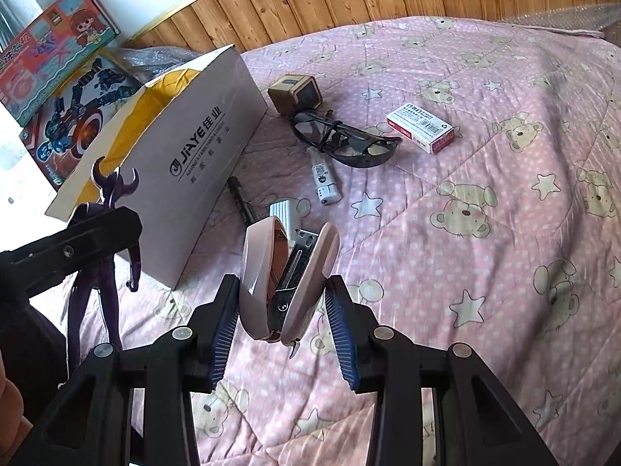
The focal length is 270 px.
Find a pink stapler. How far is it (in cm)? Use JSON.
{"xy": [283, 282], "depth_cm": 10.6}
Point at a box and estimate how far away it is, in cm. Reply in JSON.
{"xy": [432, 132], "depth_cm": 23.2}
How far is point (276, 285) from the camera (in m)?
0.105
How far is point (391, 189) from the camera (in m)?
0.235
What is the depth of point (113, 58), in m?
0.676
